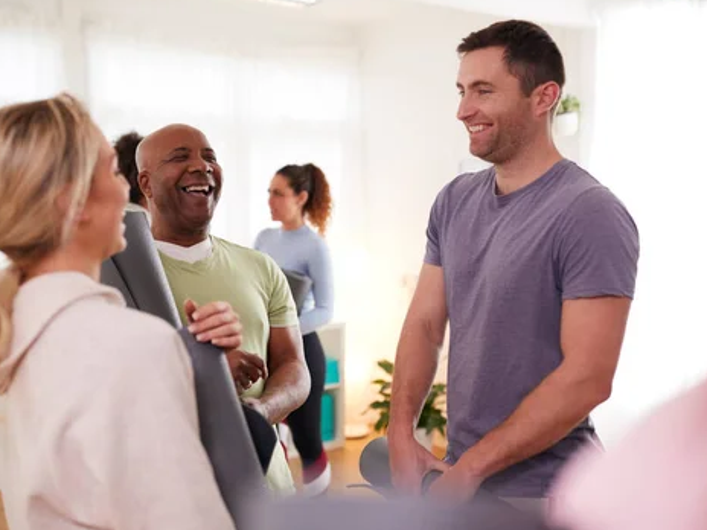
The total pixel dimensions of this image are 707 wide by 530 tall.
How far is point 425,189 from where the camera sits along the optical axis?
4852 millimetres

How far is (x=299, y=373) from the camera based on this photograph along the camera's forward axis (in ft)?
5.42

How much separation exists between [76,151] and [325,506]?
0.68m

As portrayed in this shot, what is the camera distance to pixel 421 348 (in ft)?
5.43

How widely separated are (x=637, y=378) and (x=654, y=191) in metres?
1.78

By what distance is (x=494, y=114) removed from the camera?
1.53m

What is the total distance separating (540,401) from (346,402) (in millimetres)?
3880

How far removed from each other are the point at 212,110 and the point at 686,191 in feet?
8.83

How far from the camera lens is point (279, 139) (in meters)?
4.90

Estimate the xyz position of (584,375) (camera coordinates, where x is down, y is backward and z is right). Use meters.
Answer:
(0.19, -1.32, 0.39)

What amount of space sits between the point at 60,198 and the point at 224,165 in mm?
3868

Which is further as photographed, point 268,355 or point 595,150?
point 595,150

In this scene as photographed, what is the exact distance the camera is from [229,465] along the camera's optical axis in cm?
81

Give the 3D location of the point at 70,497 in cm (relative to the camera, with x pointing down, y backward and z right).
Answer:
(24, -80, -29)

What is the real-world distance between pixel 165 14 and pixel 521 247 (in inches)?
143

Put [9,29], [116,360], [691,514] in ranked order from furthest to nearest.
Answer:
[9,29] → [116,360] → [691,514]

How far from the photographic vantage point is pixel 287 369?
166 centimetres

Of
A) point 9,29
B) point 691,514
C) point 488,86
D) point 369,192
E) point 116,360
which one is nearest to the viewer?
point 691,514

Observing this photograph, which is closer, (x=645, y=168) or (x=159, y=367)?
(x=159, y=367)

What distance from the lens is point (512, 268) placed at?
4.66 feet

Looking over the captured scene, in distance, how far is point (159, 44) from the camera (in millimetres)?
4391

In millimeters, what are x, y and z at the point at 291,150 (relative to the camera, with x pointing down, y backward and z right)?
(-736, -4963, -396)

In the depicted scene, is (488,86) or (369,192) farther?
(369,192)
